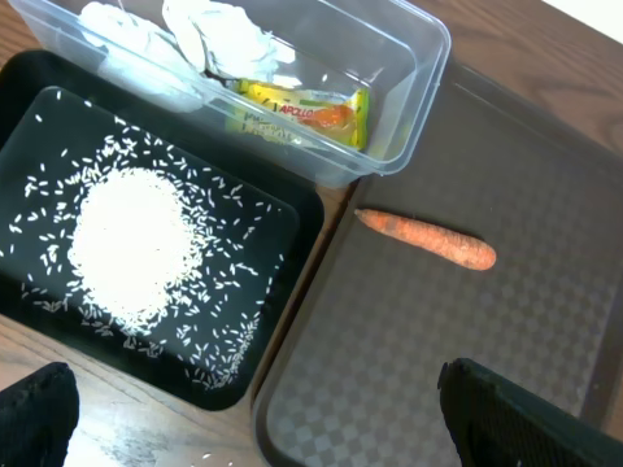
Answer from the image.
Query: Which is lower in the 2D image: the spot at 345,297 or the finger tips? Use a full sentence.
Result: The finger tips are lower in the 2D image.
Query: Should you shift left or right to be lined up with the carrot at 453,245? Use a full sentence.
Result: Measured against the claw, the carrot at 453,245 lies right.
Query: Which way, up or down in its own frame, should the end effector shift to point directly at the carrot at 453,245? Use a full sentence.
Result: In the tool frame, pointing straight at the carrot at 453,245 requires the gripper to move down.
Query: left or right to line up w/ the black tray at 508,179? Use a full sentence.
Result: To bring the tool in line with the black tray at 508,179, nudge it right.
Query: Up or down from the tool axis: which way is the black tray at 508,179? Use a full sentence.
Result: To aim directly at the black tray at 508,179, the end effector must shift, in its own frame, down.
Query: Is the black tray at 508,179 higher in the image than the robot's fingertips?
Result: Yes.
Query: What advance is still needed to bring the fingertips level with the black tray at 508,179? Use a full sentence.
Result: To be level with the black tray at 508,179, the gripper must still advance 328 mm.
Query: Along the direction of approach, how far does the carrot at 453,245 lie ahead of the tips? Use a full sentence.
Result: Measured along the approach axis, the fingertips are short of the carrot at 453,245 by 267 mm.
